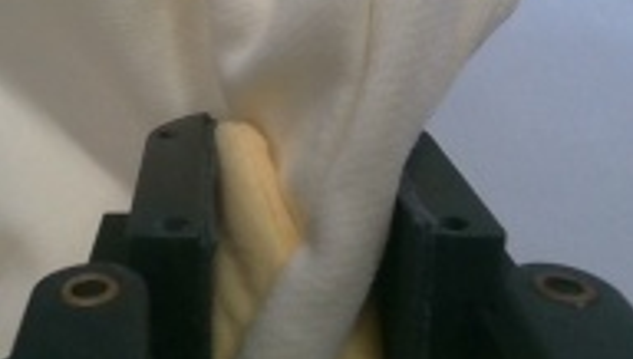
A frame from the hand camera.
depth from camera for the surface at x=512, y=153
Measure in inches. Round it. It's about 9 inches away.
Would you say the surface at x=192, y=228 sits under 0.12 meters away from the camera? Yes.
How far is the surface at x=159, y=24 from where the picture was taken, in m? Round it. I'd estimate 0.11 meters.
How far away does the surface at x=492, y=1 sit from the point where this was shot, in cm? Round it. It's roughly 10 centimeters from the lens.
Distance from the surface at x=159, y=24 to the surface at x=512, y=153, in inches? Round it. Close to 6 inches.
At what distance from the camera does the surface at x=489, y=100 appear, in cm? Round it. Looks like 24 centimeters.
